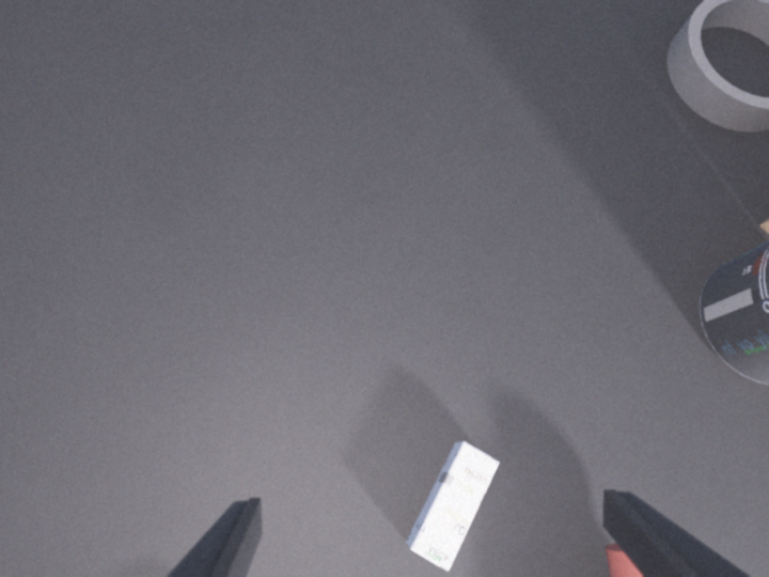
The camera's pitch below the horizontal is 72°.
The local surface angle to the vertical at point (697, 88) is 0°.
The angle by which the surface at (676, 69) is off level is 90°.
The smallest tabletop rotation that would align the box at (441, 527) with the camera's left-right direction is 61°.
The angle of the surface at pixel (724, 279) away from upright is 0°.
